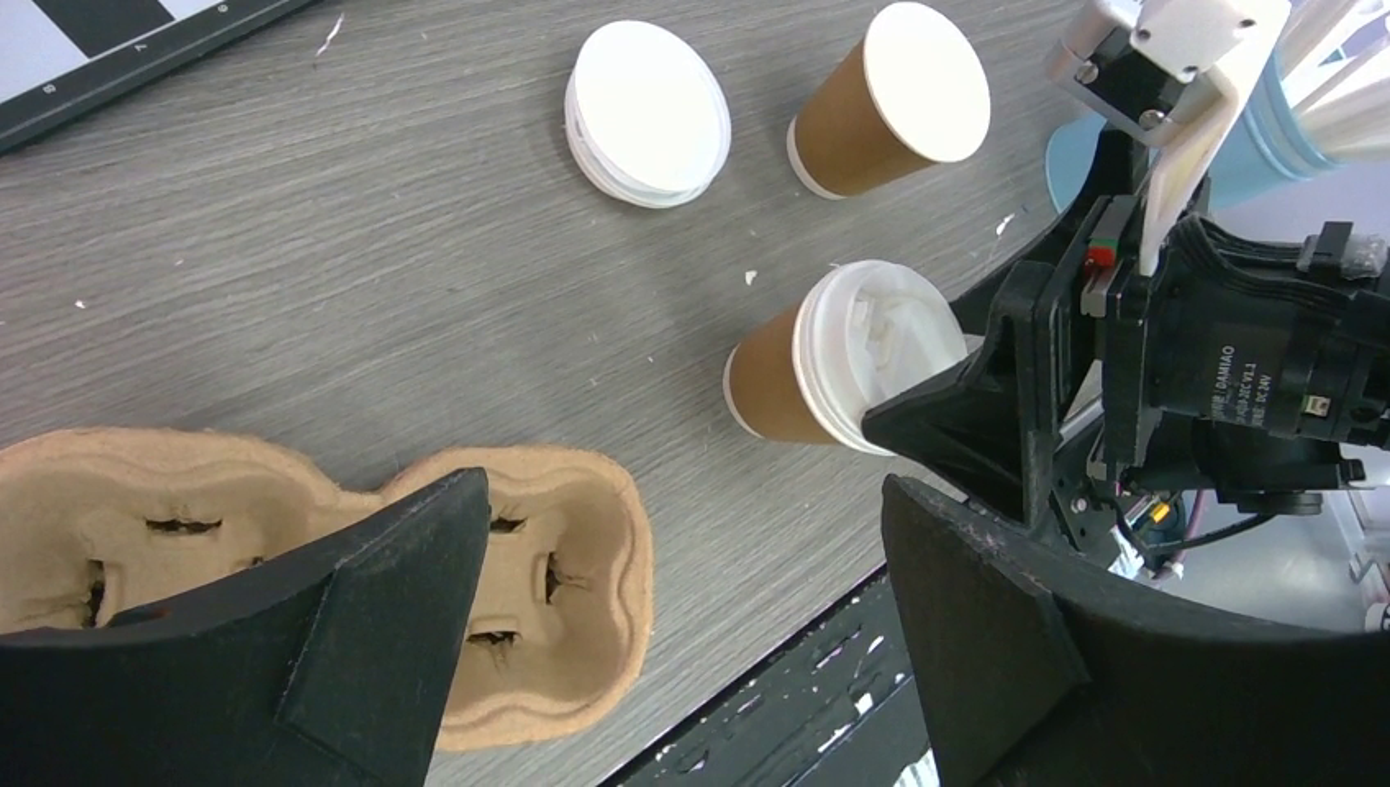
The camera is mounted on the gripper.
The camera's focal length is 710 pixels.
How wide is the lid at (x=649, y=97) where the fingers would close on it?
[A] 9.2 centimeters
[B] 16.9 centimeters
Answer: A
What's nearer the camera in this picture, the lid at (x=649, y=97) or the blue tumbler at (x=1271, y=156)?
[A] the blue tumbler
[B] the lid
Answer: B
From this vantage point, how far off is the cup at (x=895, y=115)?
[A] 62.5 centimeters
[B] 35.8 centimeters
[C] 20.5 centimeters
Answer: B
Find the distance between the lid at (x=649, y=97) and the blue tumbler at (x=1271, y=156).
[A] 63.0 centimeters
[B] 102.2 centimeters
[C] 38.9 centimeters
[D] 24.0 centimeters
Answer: C
